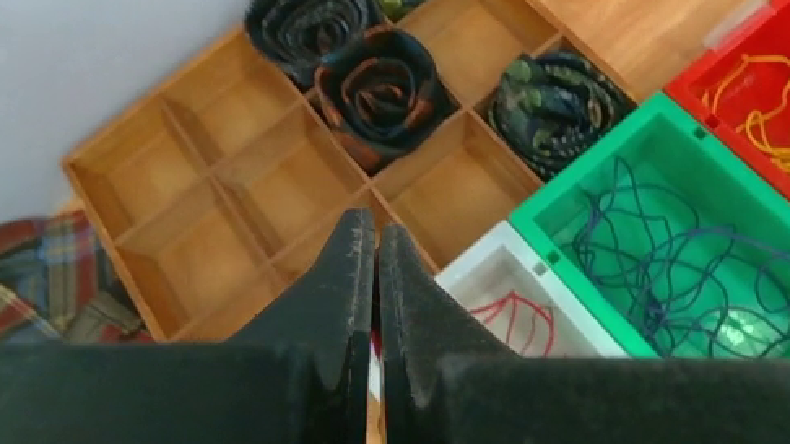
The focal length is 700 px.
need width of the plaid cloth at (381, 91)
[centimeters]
8.4
